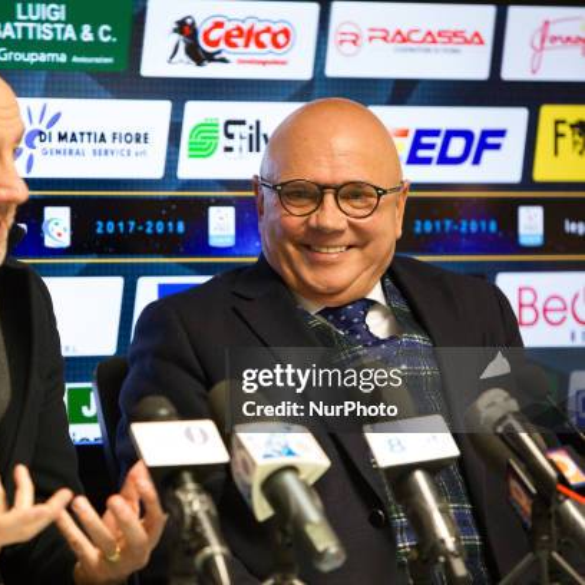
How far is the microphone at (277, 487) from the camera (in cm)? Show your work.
Edges: (227, 379), (323, 572)
Real size across the line of sight ≈ 17.8 cm
Size in the image = √((323 - 227)² + (572 - 379)²) = 216 px
Focal length ≈ 2520 px
Distance = focal length · real size / size in the image = 2520 · 17.8 / 216 = 207.7 cm
